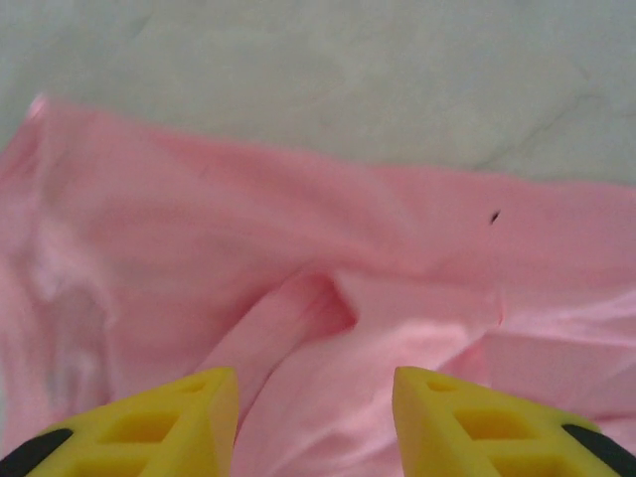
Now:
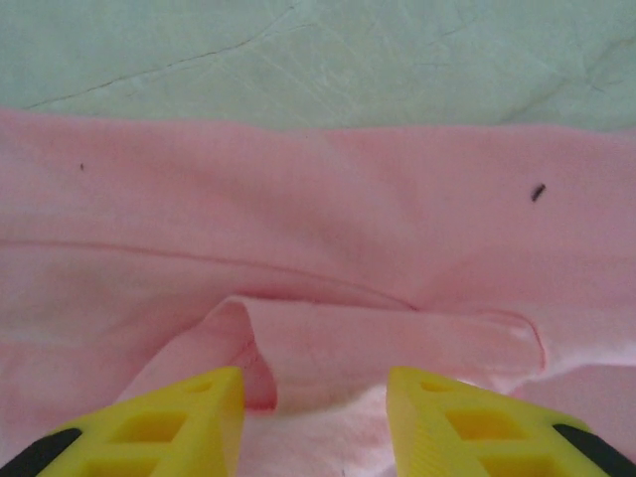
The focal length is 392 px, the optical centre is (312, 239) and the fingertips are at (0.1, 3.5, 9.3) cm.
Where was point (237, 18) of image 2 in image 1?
[308, 84]
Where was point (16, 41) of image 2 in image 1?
[156, 80]
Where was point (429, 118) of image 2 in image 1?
[429, 163]
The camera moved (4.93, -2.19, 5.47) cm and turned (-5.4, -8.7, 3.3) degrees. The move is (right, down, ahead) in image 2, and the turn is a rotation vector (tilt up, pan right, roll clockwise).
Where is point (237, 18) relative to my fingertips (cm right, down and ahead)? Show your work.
In image 1: (308, 84)
Lens distortion: small
With the camera's turn undone = (308, 84) rotated by (5.4, 8.7, -3.3) degrees = (358, 37)
Disparity in x = 358 − 237 = 121 px
Pixels from centre = 358 − 312 = 46 px
Depth = (focal length × move right − pixels from centre × move ahead) ÷ disparity = (392 × 4.93 − 46 × 5.47) ÷ 121 = (1932.56 − 251.62) ÷ 121 = 1680.94 ÷ 121 = 13.9 cm
Right of the camera ≈ -2.7 cm
Down from the camera ≈ -8.0 cm
From the fingertips = (right, down, depth) − fingertips = (-2.7, -8.0, 13.9) − (0.1, 3.5, 9.3) = (-2.8, -11.5, 4.6) cm
Between the fingers? no
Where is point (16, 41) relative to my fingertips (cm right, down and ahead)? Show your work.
In image 1: (156, 80)
Lens distortion: small
With the camera's turn undone = (156, 80) rotated by (5.4, 8.7, -3.3) degrees = (207, 52)
Disparity in x = 207 − 16 = 191 px
Pixels from centre = 207 − 312 = -105 px
Depth = (focal length × move right − pixels from centre × move ahead) ÷ disparity = (392 × 4.93 − (-105) × 5.47) ÷ 191 = (1932.56 − (-574.35)) ÷ 191 = 2506.91 ÷ 191 = 13.1 cm
Right of the camera = (x − centre x) × depth ÷ focal length = (16 − 312) × 13.1 ÷ 392 = -9.9 cm
Down from the camera = (y − centre y) × depth ÷ focal length = (41 − 239) × 13.1 ÷ 392 = -6.6 cm
From the fingertips = (right, down, depth) − fingertips = (-9.9, -6.6, 13.1) − (0.1, 3.5, 9.3) = (-10.0, -10.1, 3.8) cm
Between the fingers? no
